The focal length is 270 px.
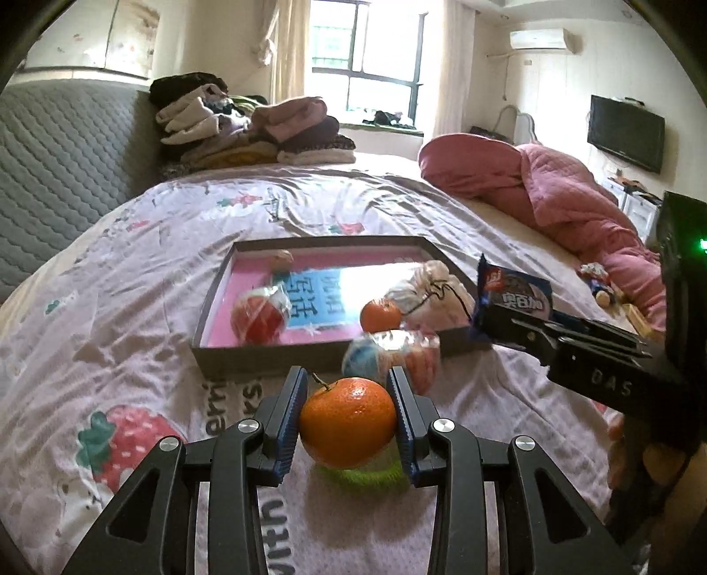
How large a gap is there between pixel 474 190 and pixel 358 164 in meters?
0.607

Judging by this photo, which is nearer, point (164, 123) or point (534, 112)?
point (164, 123)

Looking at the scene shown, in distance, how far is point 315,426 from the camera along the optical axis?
3.49 inches

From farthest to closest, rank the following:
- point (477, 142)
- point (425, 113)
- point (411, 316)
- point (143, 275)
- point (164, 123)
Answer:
1. point (425, 113)
2. point (164, 123)
3. point (477, 142)
4. point (143, 275)
5. point (411, 316)

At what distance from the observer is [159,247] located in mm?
402

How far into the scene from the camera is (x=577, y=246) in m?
0.553

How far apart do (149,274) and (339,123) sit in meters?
1.170

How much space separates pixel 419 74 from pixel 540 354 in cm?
403.3

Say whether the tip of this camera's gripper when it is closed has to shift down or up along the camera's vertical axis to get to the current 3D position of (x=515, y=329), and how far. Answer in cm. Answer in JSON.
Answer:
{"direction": "up", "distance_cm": 2.0}

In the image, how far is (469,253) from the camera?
1.511ft

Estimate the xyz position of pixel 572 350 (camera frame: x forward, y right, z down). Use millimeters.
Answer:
(85, 94, 20)

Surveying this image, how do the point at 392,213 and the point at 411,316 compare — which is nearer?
the point at 411,316

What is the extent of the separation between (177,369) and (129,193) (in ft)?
3.383

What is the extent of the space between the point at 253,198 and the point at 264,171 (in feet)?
0.984

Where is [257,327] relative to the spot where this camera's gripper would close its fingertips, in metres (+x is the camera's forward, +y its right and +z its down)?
(0.079, -0.073, -0.015)

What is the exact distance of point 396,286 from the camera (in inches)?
11.98

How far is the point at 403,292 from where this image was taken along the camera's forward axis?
11.44 inches

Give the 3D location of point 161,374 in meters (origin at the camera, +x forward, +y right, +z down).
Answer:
(0.208, -0.178, 0.068)

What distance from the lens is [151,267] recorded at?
34.8cm

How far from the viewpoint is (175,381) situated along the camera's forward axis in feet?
0.673

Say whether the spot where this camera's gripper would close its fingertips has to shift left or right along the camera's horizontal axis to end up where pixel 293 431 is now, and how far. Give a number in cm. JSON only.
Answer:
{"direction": "left", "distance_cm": 1.9}

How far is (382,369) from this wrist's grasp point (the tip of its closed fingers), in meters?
0.059

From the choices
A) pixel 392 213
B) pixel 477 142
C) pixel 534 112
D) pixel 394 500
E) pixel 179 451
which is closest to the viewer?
pixel 179 451

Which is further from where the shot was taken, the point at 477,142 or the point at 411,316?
the point at 477,142

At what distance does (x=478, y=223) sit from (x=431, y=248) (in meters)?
0.257

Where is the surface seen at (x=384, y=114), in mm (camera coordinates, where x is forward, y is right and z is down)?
(2625, 413, -2210)

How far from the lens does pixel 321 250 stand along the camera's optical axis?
411mm
